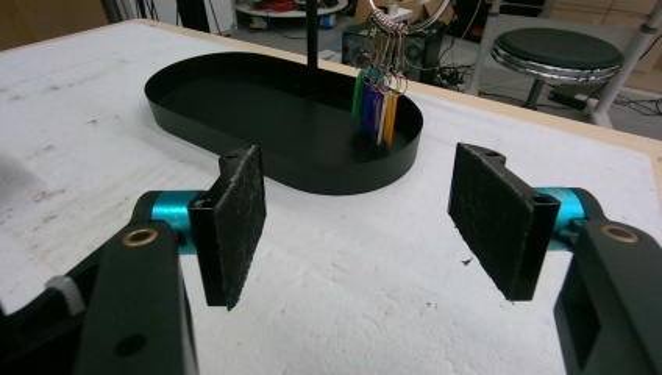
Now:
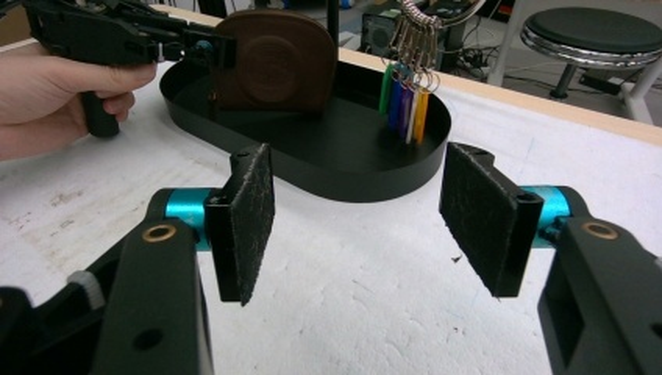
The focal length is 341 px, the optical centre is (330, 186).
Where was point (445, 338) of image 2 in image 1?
[419, 312]
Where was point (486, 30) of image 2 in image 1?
[461, 50]
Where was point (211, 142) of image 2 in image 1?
[197, 144]
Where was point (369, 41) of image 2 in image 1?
[349, 58]
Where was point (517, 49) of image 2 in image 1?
[490, 67]
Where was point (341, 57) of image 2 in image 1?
[319, 65]
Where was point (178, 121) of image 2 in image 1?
[162, 123]
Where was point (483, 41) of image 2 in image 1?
[458, 60]
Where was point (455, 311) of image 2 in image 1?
[427, 289]
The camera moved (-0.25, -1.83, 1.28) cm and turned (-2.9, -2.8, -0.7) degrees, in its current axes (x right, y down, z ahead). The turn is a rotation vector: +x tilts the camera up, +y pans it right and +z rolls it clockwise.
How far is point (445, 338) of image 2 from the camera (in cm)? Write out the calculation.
Match in image 1: (419, 312)
Lens distortion: small
With the camera's turn undone = (419, 312) rotated by (2.9, 2.8, 0.7) degrees = (434, 295)
Disparity in y = 295 − 338 = -43 px
Pixels from centre = 295 − 186 = 109 px
Depth = (focal length × move down − pixels from centre × move ahead) / disparity = (341 × (-1.83) − 109 × 1.28) / (-43) = (-624.03 − 139.52) / (-43) = -763.55 / (-43) = 17.8 cm
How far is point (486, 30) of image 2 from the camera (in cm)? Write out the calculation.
Match in image 1: (461, 50)
Lens distortion: small
With the camera's turn undone = (461, 50) rotated by (2.9, 2.8, 0.7) degrees = (486, 28)
Disparity in y = 28 − 30 = -2 px, too small to triangulate
Depth ≈ 225.3 cm
